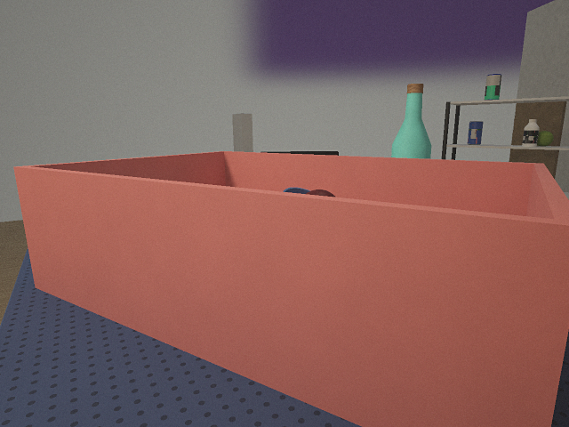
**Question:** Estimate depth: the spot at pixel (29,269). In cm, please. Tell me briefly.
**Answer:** The depth is 60.3 centimetres.

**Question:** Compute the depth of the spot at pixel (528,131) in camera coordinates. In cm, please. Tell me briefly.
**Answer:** Roughly 163.9 centimetres.

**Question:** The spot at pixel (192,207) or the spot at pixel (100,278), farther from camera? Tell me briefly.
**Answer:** the spot at pixel (100,278)

